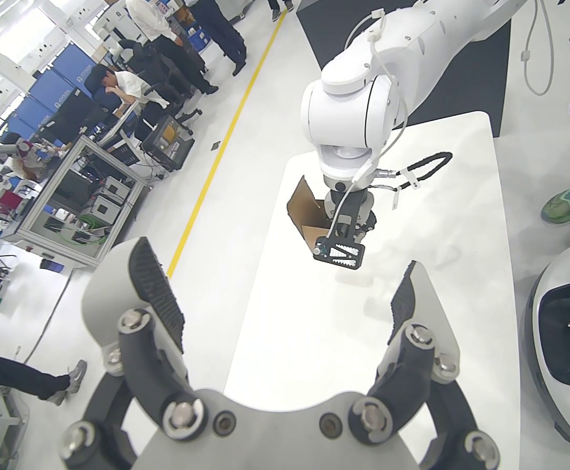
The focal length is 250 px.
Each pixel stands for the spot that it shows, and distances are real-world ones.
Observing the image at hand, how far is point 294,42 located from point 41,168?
11.204ft

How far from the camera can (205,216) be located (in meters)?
2.268

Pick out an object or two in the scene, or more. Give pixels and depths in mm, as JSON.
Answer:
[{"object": "carton", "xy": [306, 214], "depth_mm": 464}, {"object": "table", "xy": [475, 217], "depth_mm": 528}]

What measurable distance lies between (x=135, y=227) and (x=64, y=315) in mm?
1441

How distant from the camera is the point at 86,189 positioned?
3.070m

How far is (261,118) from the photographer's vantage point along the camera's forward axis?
262.5 cm

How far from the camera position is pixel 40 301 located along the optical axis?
3.520m

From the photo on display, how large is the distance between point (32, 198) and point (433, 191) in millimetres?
3377

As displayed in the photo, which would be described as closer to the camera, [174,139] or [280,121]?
[280,121]

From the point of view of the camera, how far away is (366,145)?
0.293 metres

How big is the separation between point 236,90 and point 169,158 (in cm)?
130.3

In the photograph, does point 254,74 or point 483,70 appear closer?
point 483,70

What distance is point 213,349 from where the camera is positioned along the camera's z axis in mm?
1527

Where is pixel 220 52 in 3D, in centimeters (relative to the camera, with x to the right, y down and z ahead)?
(-119.9, -340.9, 470.3)

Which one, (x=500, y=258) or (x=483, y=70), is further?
(x=483, y=70)

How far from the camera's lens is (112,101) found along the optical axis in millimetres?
3042

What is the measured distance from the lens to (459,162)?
0.604 meters

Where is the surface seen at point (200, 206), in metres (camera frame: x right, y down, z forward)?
(-0.810, -0.271, 2.392)
